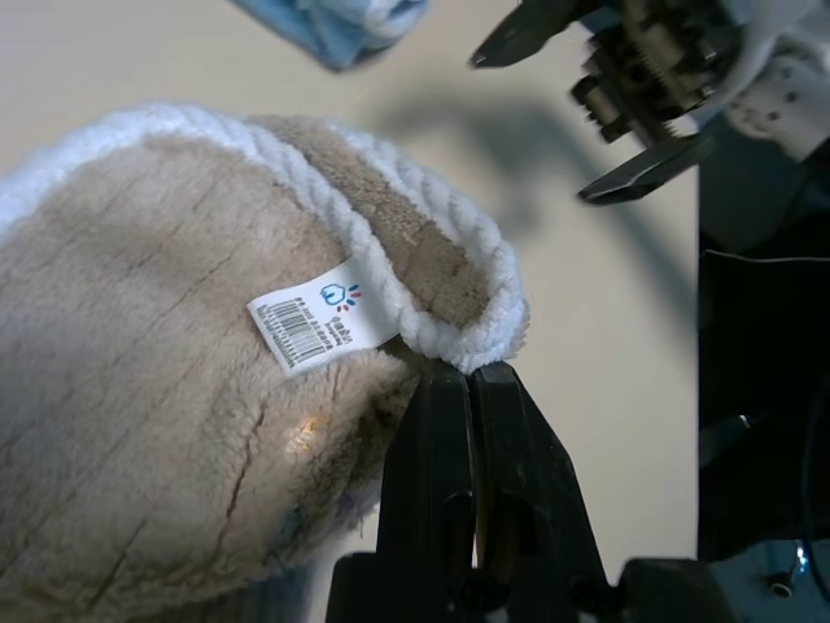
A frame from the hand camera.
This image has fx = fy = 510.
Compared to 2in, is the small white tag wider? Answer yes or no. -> no
